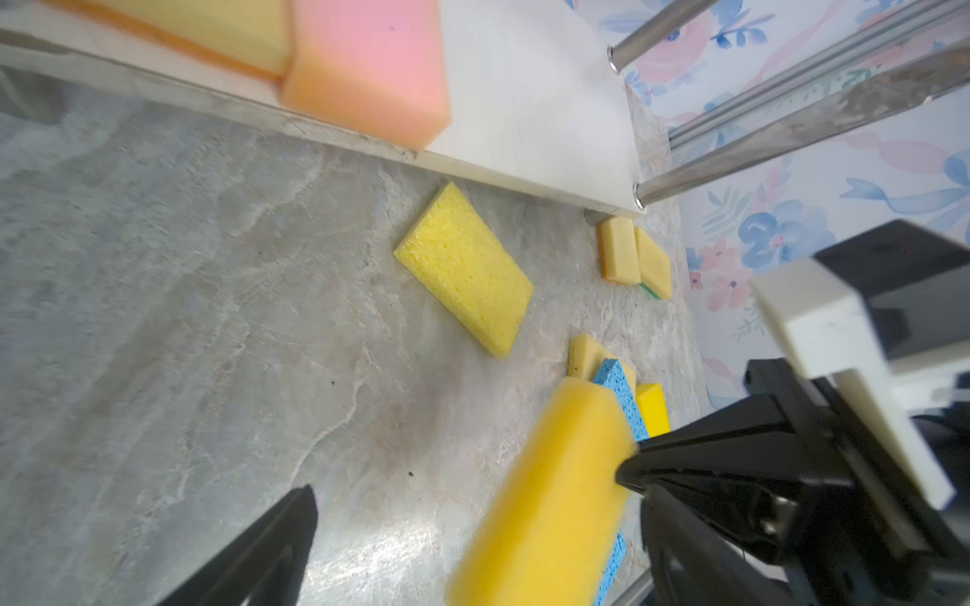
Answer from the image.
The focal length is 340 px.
[request] Drawing a vertical divider line midway between the blue sponge at (608, 371) and the pale yellow sponge at (452, 253), which side of it is the blue sponge at (608, 371) on, left or right?
A. right B. left
[reply] A
[request] Pushing the blue sponge at (608, 371) over toward the pale yellow sponge at (452, 253): right or left, camera view?
A. right B. left
[reply] B
[request] If the gripper traveled in a straight line from the camera to each object, which trip would be longer, the orange-backed sponge at (537, 556) or the pale yellow sponge at (452, 253)?
A. the orange-backed sponge B. the pale yellow sponge
[reply] B
[request] Would a camera move just long enough to touch the blue sponge at (608, 371) be too short to touch the orange-backed sponge at (537, 556)?
A. no B. yes
[reply] A
